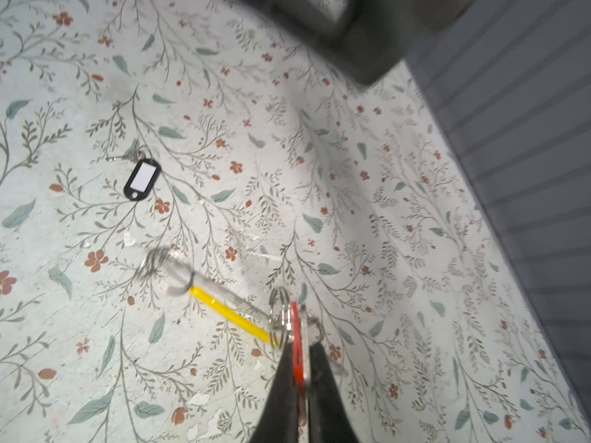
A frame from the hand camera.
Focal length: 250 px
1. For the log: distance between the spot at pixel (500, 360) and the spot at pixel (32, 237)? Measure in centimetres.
About 60.5 centimetres.
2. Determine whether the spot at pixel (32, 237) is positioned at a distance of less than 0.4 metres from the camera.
yep
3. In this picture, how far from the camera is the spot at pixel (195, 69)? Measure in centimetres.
34.4 centimetres, roughly.
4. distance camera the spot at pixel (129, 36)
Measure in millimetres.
323 millimetres or so.
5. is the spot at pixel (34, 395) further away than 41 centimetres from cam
nope
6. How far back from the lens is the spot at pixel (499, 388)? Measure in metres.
That's 0.363 metres.
